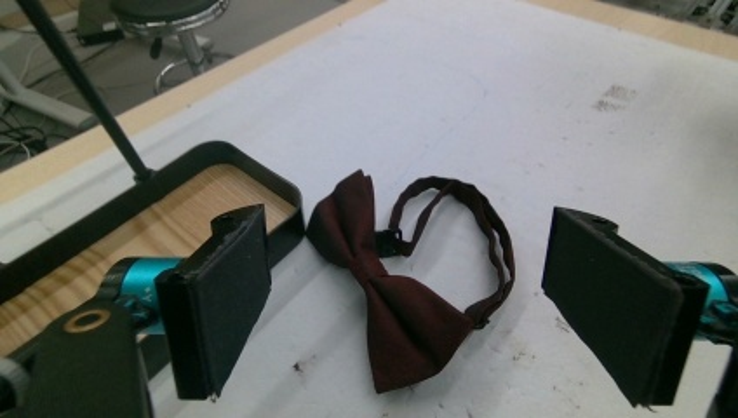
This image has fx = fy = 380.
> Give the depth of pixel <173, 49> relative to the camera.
It's 66 in away.
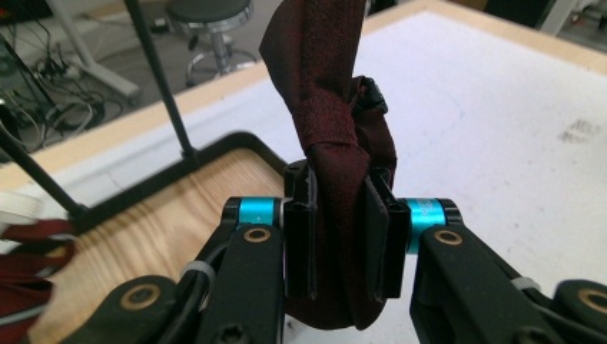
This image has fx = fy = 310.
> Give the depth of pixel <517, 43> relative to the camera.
It's 18 in away.
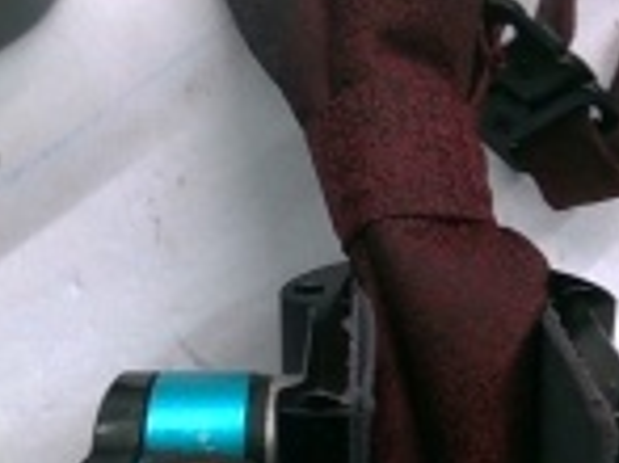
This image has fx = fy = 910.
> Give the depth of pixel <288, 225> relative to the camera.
It's 5 in away.
